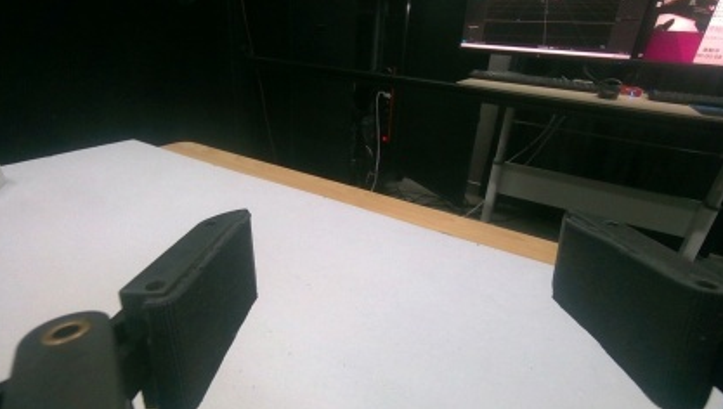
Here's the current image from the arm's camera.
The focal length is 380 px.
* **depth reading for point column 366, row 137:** 209 cm
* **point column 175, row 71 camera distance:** 117 cm
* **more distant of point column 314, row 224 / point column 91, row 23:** point column 91, row 23
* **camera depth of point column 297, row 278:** 32 cm
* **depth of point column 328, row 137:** 172 cm
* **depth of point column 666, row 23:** 127 cm
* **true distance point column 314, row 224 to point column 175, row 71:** 103 cm
